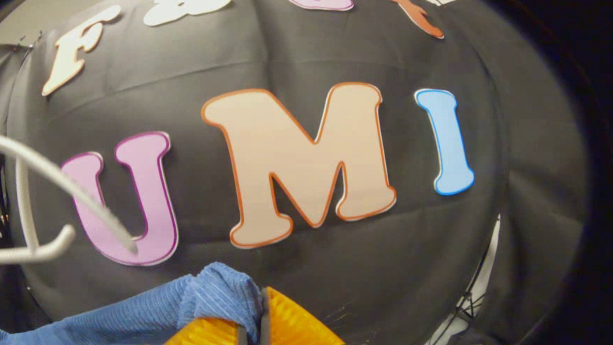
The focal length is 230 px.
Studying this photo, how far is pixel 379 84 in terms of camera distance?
0.45 metres

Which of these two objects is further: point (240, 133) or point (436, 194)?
point (436, 194)

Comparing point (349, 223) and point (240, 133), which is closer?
point (240, 133)

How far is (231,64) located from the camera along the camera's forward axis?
1.241 feet

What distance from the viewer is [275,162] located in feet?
1.24

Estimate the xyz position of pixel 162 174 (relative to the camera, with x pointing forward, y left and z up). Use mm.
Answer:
(330, 247, 2)

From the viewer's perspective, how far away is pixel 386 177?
0.44m

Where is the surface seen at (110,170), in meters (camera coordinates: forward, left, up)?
(0.306, 0.367, 0.018)

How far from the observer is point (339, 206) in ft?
1.33

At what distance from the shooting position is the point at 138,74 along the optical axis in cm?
32.6

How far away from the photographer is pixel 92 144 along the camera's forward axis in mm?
292

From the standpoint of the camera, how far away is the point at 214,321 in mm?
78

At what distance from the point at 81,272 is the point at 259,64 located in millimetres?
660

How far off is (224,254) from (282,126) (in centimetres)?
28.2

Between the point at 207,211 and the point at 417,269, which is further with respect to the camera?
the point at 417,269

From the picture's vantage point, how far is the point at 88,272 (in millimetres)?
265

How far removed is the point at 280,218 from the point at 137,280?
1.094 ft

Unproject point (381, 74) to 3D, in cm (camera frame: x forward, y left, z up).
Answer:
(45.5, -18.6, 25.8)

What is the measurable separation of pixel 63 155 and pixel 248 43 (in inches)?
19.69

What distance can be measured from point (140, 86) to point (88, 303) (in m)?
0.61

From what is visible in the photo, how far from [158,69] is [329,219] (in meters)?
0.48
